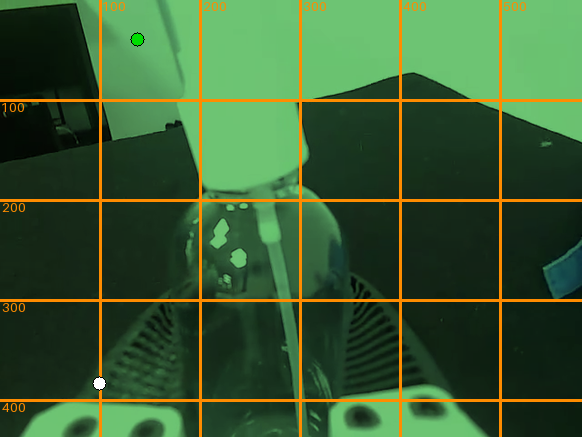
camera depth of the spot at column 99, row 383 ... 0.3 feet
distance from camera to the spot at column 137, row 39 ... 4.0 feet
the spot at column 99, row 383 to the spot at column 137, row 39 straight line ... 4.4 feet
